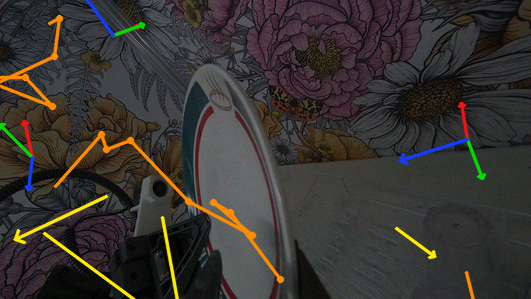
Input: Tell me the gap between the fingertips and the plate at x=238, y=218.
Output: Approximately 6.3 centimeters
